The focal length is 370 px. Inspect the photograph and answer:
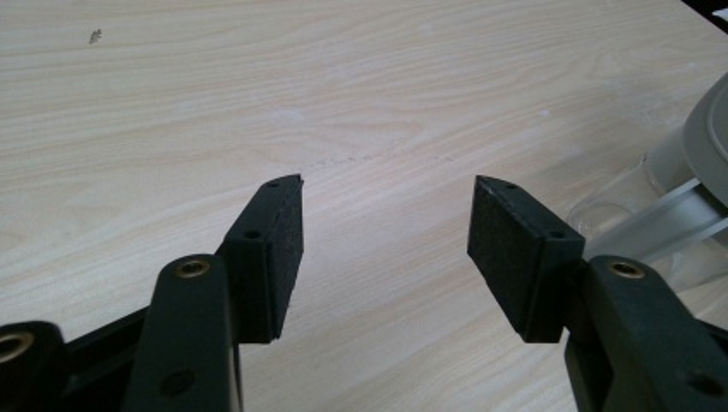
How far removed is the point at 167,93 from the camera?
0.240 metres

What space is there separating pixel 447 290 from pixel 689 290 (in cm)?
17.5

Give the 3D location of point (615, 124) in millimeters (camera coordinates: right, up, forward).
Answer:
(223, 73, 328)

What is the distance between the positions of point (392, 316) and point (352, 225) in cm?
5.6

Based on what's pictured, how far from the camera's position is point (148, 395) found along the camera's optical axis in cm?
4.7

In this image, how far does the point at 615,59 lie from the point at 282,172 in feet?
1.238

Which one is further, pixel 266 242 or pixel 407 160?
pixel 407 160

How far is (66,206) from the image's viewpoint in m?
0.188

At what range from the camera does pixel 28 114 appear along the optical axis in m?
0.212

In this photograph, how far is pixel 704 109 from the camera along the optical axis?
0.148 m

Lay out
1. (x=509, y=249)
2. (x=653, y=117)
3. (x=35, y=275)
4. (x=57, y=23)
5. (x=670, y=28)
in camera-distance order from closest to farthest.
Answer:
(x=509, y=249) → (x=35, y=275) → (x=57, y=23) → (x=653, y=117) → (x=670, y=28)

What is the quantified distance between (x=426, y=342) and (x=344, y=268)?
0.057 meters

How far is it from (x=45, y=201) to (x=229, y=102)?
11.5cm

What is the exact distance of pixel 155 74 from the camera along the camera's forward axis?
24.6 centimetres

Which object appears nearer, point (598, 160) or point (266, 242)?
point (266, 242)

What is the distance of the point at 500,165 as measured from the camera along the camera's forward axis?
0.269 meters

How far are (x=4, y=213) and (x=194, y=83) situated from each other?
126 mm

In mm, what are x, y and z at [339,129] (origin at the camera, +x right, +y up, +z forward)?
(-17, 52, 254)

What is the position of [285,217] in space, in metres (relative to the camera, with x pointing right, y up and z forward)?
(-0.020, -0.003, 0.095)

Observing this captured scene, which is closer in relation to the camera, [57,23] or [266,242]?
[266,242]

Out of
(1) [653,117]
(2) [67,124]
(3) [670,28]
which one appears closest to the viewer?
(2) [67,124]

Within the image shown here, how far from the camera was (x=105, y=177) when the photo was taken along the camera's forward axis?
20.1 cm

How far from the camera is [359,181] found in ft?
0.773
